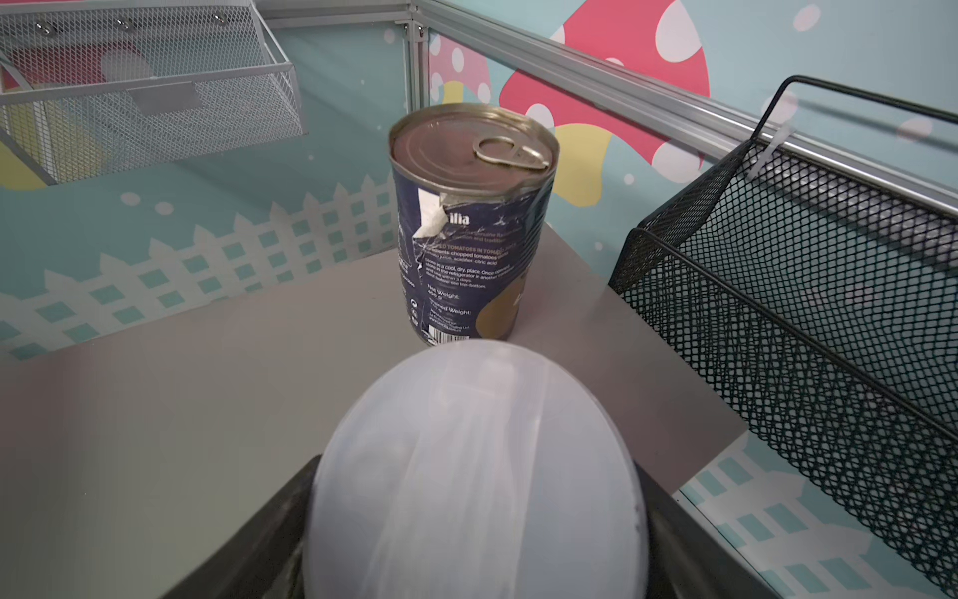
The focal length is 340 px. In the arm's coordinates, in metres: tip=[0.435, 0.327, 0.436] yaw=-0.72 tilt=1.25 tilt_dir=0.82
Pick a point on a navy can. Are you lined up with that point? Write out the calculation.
Navy can: at (467, 222)
Spot straight below the gripper: (450, 536)
Offset right in the image: about -0.002 m
Offset up in the image: about 0.077 m
Image right, in the arm's axes = (cos(yaw), sin(yaw)) = (cos(-0.72), sin(-0.72)) = (0.752, -0.659)
Image up, in the arm's axes = (-sin(yaw), cos(yaw)) = (0.659, 0.752)
Move = offset right * image right + offset up * image up = -0.002 * (0.752, -0.659) + 0.077 * (0.659, 0.752) = (0.049, 0.059) m
Goal = tip + move = (0.435, 0.327) + (0.049, 0.059) = (0.484, 0.386) m
Length of the move = sqrt(0.049^2 + 0.059^2) = 0.077 m
Lined up (within 0.02 m)? 0.077 >= 0.02, so no
